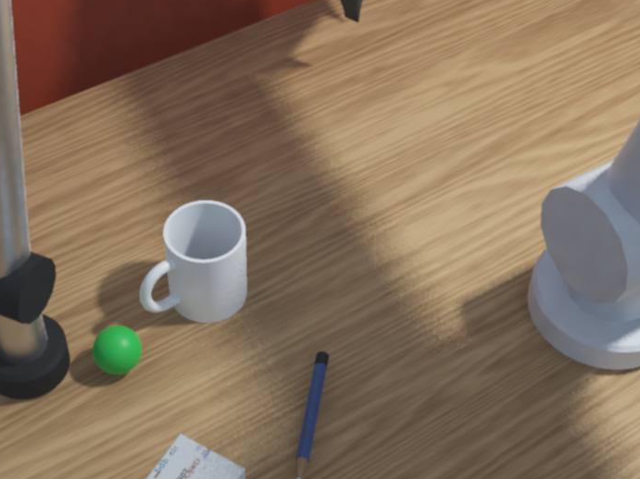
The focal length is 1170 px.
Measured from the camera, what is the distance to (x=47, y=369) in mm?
1003

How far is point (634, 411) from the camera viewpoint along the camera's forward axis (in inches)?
40.71

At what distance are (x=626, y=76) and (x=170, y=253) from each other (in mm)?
592

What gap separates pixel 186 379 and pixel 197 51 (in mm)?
441

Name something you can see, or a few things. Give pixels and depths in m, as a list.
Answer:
- mug (201,279): 1.032 m
- ball (117,350): 1.011 m
- marker (311,413): 1.009 m

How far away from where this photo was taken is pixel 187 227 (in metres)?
1.075

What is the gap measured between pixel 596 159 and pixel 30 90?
2.101 ft

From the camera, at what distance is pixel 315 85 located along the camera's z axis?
1.294m

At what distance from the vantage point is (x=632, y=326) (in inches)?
41.36

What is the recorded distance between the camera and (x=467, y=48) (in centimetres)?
134.2

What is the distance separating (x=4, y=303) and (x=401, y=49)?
60.1 centimetres

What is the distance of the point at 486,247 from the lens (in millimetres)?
1151

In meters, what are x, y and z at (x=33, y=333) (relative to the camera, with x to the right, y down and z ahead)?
(-0.239, 0.079, 0.983)

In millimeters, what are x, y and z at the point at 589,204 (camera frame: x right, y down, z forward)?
(219, -28, 955)

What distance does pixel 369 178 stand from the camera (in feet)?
3.956
